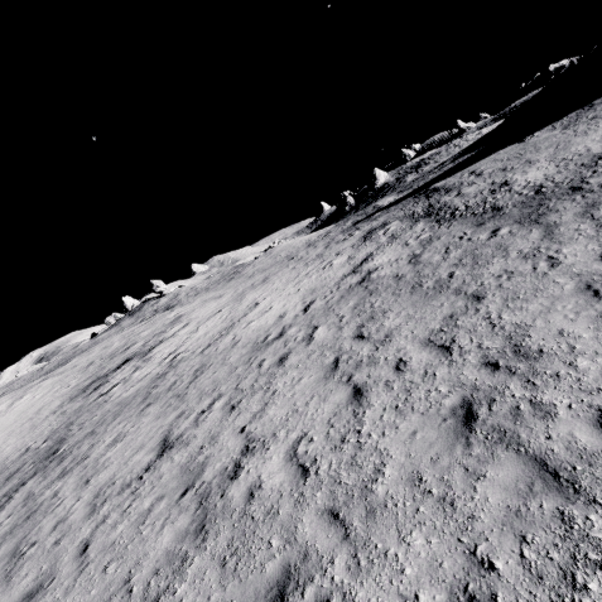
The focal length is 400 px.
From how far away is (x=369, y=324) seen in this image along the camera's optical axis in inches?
468

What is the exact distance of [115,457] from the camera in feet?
37.6

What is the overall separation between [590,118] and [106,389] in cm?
2803

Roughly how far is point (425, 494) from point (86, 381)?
67.8 ft

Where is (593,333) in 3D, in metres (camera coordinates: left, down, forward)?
(-5.19, 0.61, 7.28)

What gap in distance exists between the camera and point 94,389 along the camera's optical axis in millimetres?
19308

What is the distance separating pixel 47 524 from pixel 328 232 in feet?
97.8

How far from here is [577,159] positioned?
16958 millimetres

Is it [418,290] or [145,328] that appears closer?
[418,290]

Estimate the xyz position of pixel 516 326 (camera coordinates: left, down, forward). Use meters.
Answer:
(-4.49, 0.56, 8.52)

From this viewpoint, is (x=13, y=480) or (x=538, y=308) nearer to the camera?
(x=538, y=308)

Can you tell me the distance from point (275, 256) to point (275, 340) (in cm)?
2465

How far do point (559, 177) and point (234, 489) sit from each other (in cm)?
1618

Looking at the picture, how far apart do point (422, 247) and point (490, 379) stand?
9.41m

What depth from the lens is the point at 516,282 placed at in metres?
10.2

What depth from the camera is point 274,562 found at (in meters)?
5.77

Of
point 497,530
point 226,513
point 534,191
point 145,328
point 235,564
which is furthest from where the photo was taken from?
point 145,328

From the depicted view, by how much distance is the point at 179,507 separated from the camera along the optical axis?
7.97 meters

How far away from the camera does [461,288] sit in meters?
11.3

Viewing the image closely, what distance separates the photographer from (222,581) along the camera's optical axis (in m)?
5.86

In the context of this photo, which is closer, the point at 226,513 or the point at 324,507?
the point at 324,507

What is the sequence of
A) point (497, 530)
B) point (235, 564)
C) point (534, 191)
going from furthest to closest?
1. point (534, 191)
2. point (235, 564)
3. point (497, 530)

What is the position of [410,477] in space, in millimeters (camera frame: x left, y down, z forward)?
(-1704, 2766, 6122)
